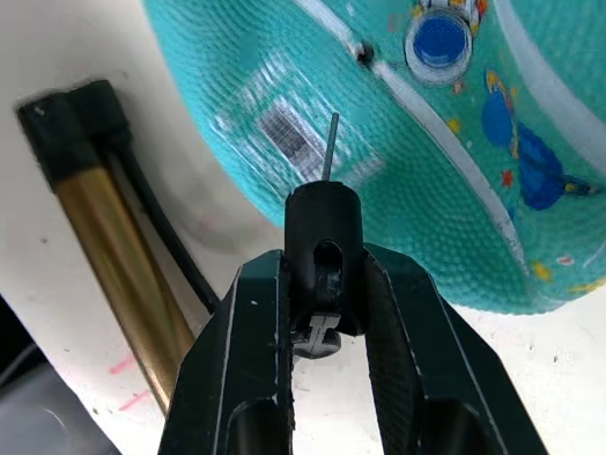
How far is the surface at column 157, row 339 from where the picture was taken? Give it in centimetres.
21.5 centimetres
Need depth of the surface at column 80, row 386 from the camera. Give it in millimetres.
245 millimetres
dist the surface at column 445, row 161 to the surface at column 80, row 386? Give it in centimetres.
23.0 centimetres
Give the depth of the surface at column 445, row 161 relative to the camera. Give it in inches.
5.0 inches
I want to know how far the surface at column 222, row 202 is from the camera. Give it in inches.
8.5 inches
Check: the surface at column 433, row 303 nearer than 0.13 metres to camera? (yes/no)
Yes
